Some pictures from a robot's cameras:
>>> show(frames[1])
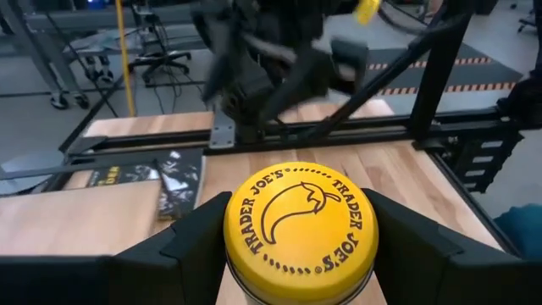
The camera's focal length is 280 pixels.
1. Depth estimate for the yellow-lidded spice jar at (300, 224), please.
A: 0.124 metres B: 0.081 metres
B
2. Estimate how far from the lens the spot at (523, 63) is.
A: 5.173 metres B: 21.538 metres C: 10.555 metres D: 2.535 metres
D
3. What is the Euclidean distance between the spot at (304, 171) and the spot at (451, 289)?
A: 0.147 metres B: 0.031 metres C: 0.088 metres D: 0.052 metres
D
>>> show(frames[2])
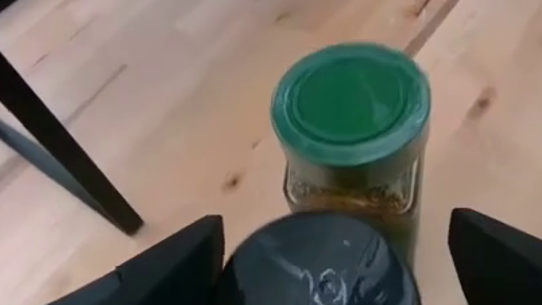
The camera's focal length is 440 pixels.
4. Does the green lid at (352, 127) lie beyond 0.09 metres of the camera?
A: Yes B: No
A
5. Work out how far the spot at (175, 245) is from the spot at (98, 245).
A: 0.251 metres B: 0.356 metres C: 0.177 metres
C
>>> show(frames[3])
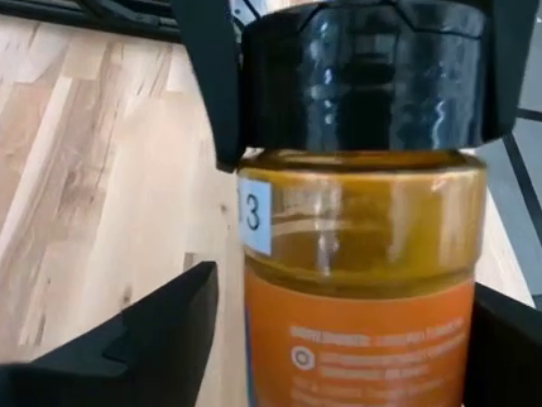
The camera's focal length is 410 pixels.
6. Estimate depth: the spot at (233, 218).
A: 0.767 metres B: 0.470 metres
B
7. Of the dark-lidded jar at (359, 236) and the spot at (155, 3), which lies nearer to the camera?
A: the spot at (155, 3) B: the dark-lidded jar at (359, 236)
B
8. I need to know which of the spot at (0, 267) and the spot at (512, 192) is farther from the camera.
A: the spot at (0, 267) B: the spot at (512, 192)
B
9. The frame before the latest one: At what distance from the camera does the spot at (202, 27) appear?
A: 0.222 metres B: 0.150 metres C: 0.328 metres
C
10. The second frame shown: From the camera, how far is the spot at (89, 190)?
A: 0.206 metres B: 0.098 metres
A
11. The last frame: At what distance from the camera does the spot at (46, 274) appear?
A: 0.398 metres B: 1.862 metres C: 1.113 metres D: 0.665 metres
A
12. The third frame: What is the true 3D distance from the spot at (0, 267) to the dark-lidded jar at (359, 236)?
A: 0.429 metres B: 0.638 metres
A
